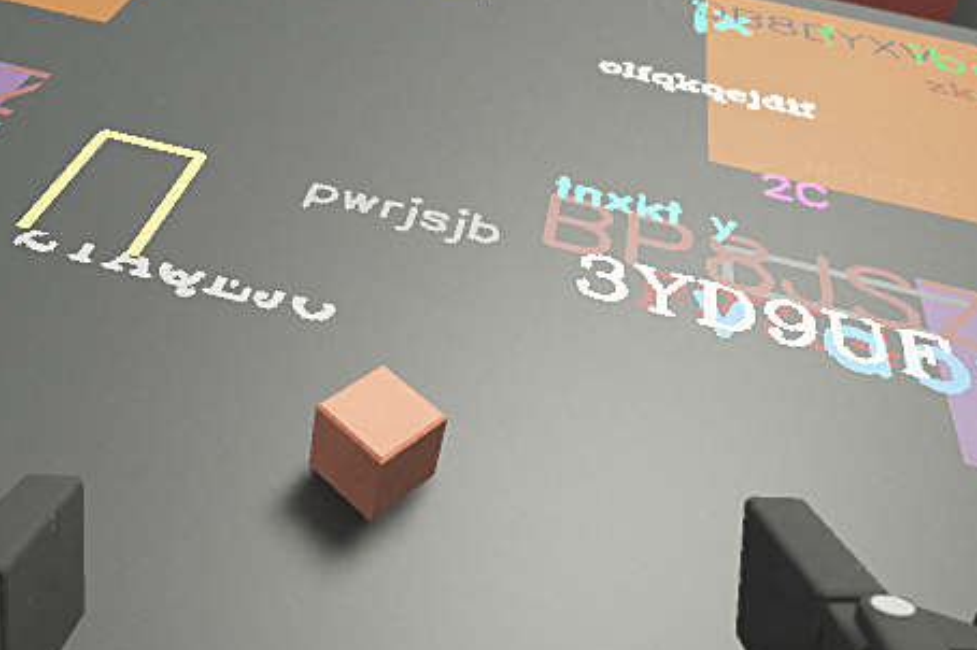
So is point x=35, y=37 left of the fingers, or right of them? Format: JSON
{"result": "left"}
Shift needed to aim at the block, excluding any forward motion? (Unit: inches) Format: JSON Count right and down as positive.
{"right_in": -0.3, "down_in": -0.2}
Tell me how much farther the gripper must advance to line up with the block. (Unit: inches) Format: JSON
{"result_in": 1.5}
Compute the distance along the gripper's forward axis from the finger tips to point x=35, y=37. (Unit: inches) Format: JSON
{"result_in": 7.3}
